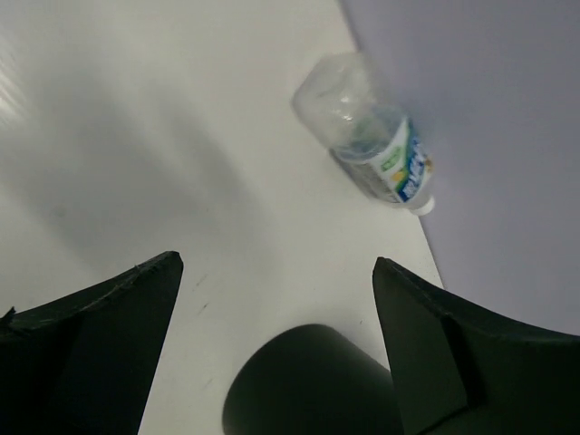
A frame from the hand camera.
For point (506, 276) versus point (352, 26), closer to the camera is point (352, 26).
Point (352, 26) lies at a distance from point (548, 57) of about 16.0 cm.
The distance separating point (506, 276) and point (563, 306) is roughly 6.1 cm.
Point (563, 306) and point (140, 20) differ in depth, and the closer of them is point (140, 20).
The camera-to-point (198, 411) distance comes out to 35.4 cm.
